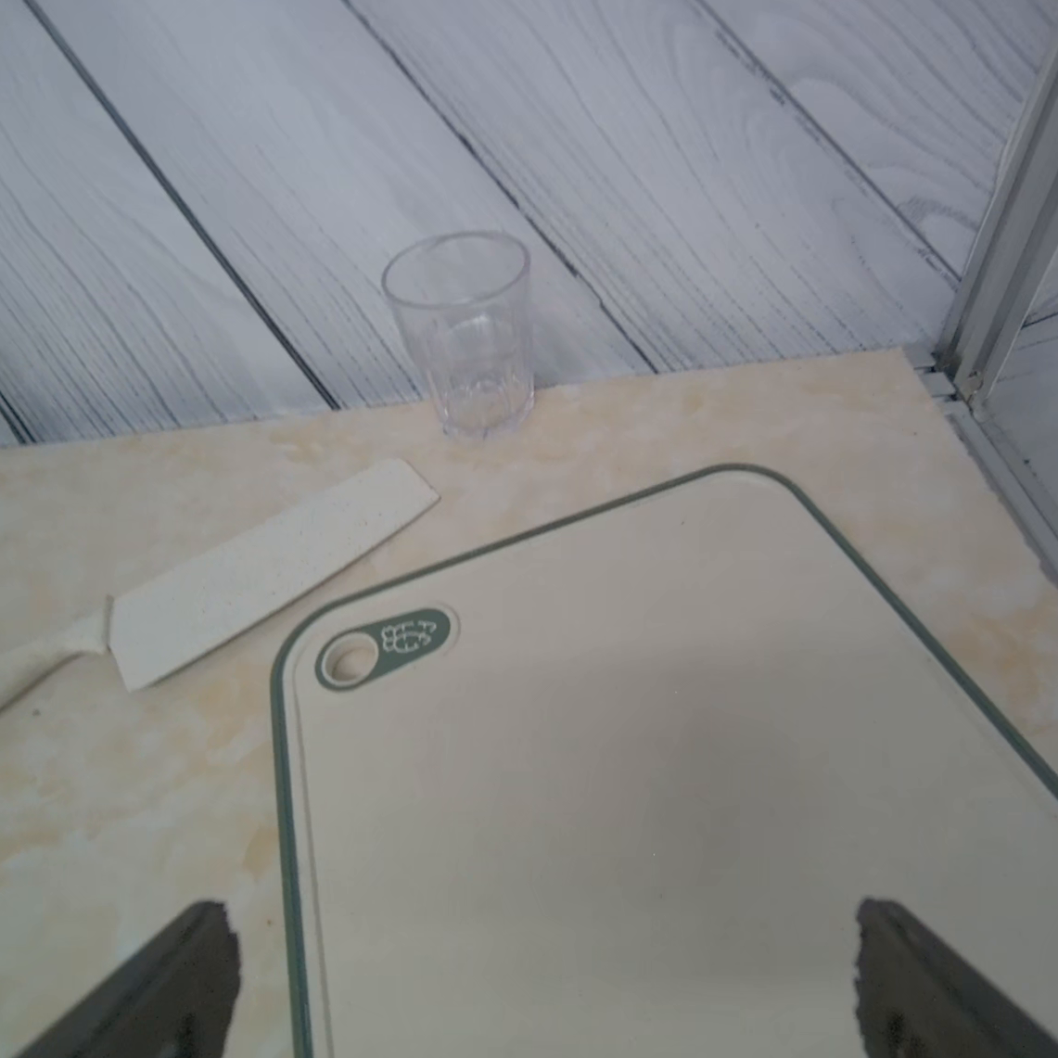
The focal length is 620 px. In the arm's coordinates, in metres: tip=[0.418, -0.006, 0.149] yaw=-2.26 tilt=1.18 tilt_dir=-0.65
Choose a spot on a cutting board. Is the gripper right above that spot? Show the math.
Cutting board: pixel (632, 737)
Spot straight below the gripper: (600, 1016)
Gap right in the picture ≈ 0.016 m
Gap up in the picture ≈ 0.087 m
Picture right, in the arm's axes = (cos(yaw), sin(yaw)) = (cos(-2.26), sin(-2.26)) = (-0.636, -0.772)
Picture up, in the arm's axes = (-sin(yaw), cos(yaw)) = (0.772, -0.636)
Move = gap right × picture right + gap up × picture up = 0.016 × (-0.636, -0.772) + 0.087 × (0.772, -0.636) = (0.057, -0.068) m
New position = tip + move = (0.418, -0.006) + (0.057, -0.068) = (0.475, -0.074) m
Length of the move = √(0.057² + (-0.068)²) = 0.089 m
Lined up (within 0.02 m)? 0.089 ≥ 0.02, so no
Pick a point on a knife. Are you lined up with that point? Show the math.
Knife: pixel (175, 618)
Spot straight below the gripper: (600, 1016)
Gap right in the picture ≈ -0.210 m
Gap up in the picture ≈ 0.155 m
Picture right, in the arm's axes = (cos(yaw), sin(yaw)) = (cos(-2.26), sin(-2.26)) = (-0.636, -0.772)
Picture up, in the arm's axes = (-sin(yaw), cos(yaw)) = (0.772, -0.636)
Move = gap right × picture right + gap up × picture up = -0.210 × (-0.636, -0.772) + 0.155 × (0.772, -0.636) = (0.253, 0.064) m
New position = tip + move = (0.418, -0.006) + (0.253, 0.064) = (0.671, 0.058) m
Length of the move = √(0.253² + 0.064²) = 0.261 m
Lined up (within 0.02 m)? 0.261 ≥ 0.02, so no
